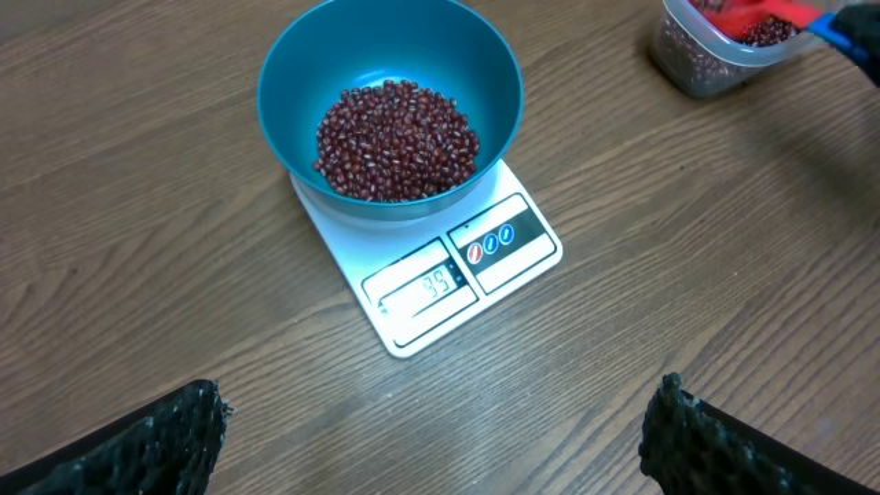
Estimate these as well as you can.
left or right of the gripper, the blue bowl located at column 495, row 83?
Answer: right
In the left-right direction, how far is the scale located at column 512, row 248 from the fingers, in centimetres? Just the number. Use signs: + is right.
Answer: 5.3
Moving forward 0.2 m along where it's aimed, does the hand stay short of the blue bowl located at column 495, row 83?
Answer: yes
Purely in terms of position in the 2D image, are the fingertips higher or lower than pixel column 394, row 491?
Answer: higher
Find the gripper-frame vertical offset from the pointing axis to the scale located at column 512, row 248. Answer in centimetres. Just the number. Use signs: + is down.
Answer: 7.6
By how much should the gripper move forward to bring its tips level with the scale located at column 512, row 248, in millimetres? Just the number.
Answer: 233
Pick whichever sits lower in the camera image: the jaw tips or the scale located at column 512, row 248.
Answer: the jaw tips
